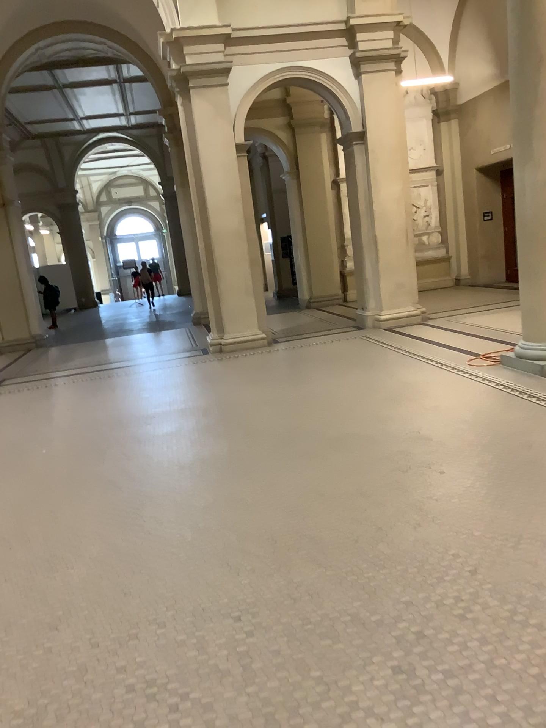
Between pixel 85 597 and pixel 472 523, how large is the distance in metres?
1.94

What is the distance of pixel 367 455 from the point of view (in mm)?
4250

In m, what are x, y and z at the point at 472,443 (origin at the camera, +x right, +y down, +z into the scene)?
(1.40, 0.61, 4.24)

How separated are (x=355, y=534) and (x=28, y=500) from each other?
232cm

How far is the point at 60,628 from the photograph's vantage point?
8.68 feet

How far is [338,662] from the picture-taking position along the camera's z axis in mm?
2211

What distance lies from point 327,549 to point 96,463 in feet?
7.66

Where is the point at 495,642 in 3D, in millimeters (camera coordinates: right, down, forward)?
(821, 1055, 2230)

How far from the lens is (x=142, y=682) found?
2234 mm

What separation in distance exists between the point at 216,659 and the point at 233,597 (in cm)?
41

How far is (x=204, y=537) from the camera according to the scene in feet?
10.8

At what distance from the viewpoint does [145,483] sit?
13.8 ft

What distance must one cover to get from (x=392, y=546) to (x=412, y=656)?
798 mm

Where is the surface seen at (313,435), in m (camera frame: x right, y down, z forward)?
(0.33, 0.63, 4.80)

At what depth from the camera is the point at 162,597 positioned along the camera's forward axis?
2.78 metres

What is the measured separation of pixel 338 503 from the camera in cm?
353

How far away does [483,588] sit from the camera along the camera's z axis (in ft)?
8.40
